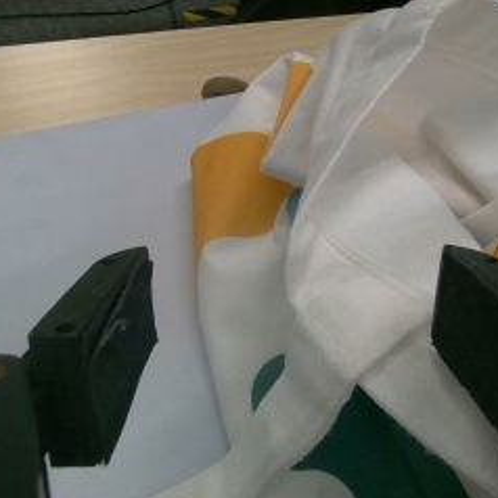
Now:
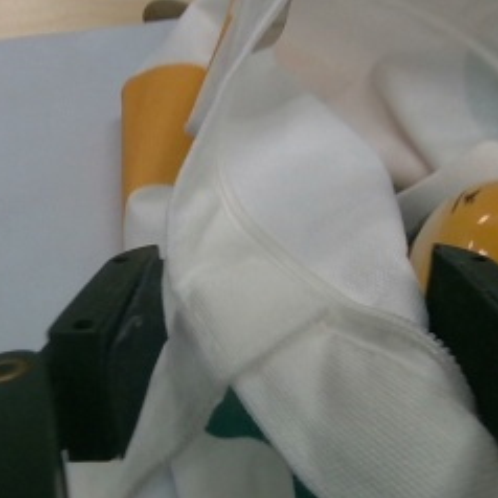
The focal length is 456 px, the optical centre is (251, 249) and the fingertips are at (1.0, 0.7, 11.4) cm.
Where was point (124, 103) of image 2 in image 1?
[194, 168]
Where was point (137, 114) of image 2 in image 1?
[207, 176]
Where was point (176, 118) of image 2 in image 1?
[243, 178]
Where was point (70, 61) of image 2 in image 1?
[144, 135]
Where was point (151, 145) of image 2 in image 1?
[222, 203]
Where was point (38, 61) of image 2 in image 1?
[118, 137]
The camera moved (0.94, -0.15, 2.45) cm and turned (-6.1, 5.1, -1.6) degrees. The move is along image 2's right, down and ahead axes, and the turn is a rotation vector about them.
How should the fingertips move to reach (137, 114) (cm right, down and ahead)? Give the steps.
In image 1: (207, 176)
Lens distortion: small
Without the rotation = (207, 176) rotated by (6.1, -5.1, 1.6) degrees = (167, 122)
Parallax in x = 167 - 137 = 30 px
Pixels from centre = 167 - 251 = -84 px
Depth = (focal length * move right - pixels from centre * move ahead) / parallax = (456 * 0.94 - (-84) * 2.45) / 30 = (428.64 - (-205.8)) / 30 = 634.44 / 30 = 21.1 cm
Right of the camera = (x - centre x) * depth / focal length = (137 - 251) * 21.1 / 456 = -5.3 cm
Down from the camera = (y - centre y) * depth / focal length = (114 - 249) * 21.1 / 456 = -6.2 cm
Offset = (right, down, depth) - fingertips = (-5.3, -6.2, 21.1) - (1.0, 0.7, 11.4) = (-6.3, -6.9, 9.7) cm
Between the fingers? no
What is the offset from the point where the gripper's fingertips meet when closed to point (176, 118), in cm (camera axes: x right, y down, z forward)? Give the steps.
In image 1: (243, 178)
Lens distortion: small
Without the rotation = (243, 178) rotated by (6.1, -5.1, 1.6) degrees = (204, 126)
Parallax in x = 204 - 176 = 28 px
Pixels from centre = 204 - 251 = -47 px
Depth = (focal length * move right - pixels from centre * move ahead) / parallax = (456 * 0.94 - (-47) * 2.45) / 28 = (428.64 - (-115.15)) / 28 = 543.79 / 28 = 19.4 cm
Right of the camera = (x - centre x) * depth / focal length = (176 - 251) * 19.4 / 456 = -3.2 cm
Down from the camera = (y - centre y) * depth / focal length = (118 - 249) * 19.4 / 456 = -5.6 cm
Offset = (right, down, depth) - fingertips = (-3.2, -5.6, 19.4) - (1.0, 0.7, 11.4) = (-4.2, -6.3, 8.0) cm
Between the fingers? no
